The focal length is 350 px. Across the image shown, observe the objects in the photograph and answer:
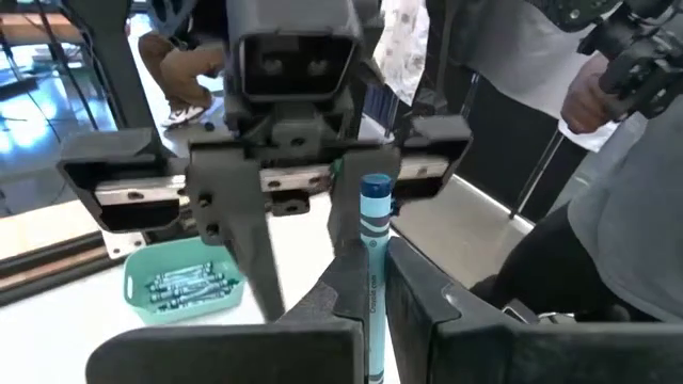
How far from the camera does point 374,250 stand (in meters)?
0.098

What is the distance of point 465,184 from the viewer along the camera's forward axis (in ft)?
7.594

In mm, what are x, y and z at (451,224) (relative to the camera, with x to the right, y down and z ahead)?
(624, 174, 2014)

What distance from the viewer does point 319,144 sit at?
175mm

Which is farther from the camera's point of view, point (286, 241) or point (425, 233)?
point (425, 233)

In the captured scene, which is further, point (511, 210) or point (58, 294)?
point (511, 210)

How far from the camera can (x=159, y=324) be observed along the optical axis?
470 mm

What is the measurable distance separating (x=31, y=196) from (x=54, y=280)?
1.293 metres

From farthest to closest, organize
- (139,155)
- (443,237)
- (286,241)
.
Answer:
(443,237) → (286,241) → (139,155)

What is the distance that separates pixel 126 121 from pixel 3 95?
2.032 metres

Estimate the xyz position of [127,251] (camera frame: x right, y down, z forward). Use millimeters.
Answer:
(-340, 88, 536)

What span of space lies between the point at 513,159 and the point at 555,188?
0.270 metres

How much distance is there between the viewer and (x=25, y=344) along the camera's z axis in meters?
0.425

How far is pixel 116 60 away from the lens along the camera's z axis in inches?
16.73

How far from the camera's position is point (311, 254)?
0.625 metres

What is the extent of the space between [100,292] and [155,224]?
42.2 centimetres

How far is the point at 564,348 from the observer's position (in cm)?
3.5

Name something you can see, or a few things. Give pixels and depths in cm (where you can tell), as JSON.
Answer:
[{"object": "table", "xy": [96, 336]}, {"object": "teal-blue crayon", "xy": [375, 248], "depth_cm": 9.8}]
